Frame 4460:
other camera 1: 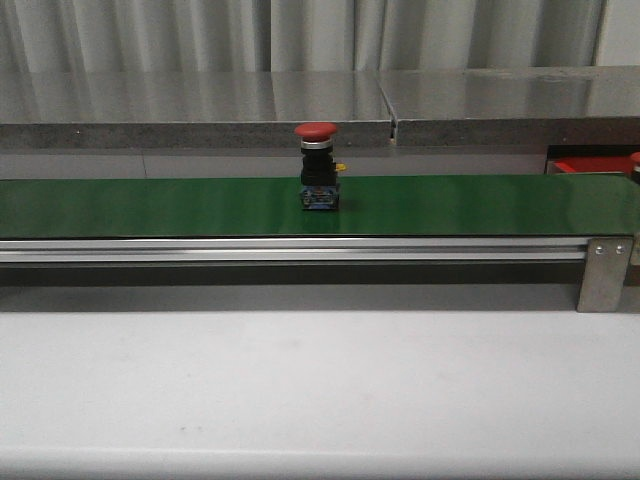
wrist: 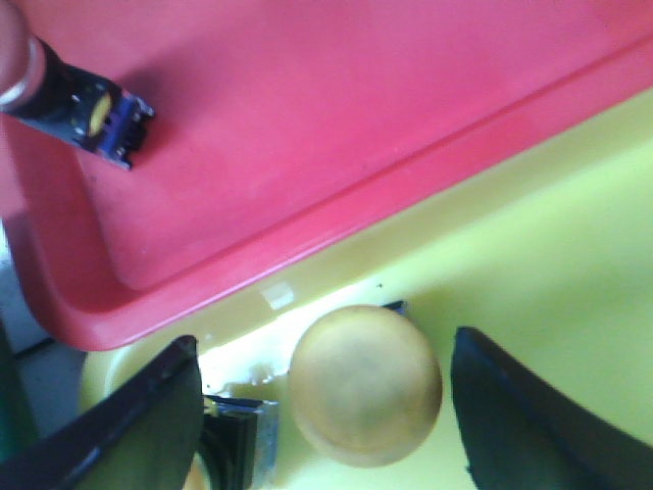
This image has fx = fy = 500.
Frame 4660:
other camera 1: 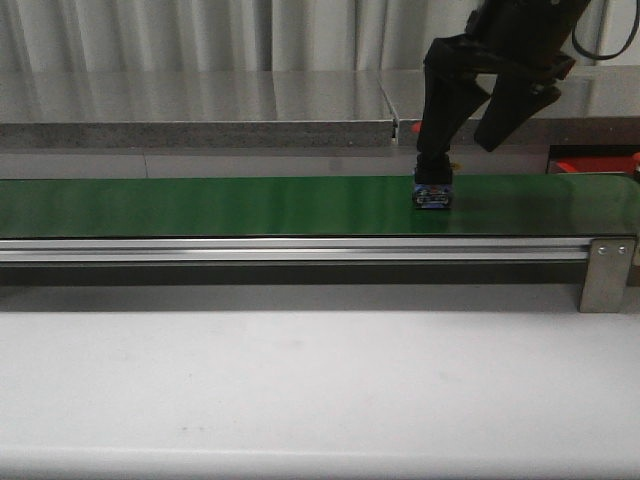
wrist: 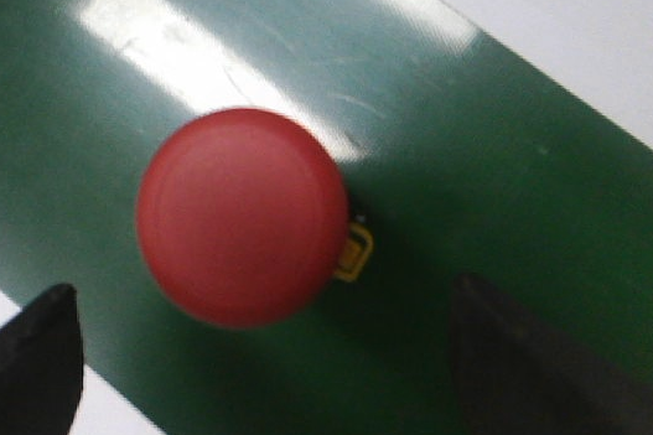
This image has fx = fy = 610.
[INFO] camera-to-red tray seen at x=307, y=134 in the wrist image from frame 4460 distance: 0.214 meters
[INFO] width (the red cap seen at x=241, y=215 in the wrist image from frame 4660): 0.040 meters
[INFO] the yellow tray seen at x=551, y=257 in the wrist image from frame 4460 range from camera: 0.188 meters
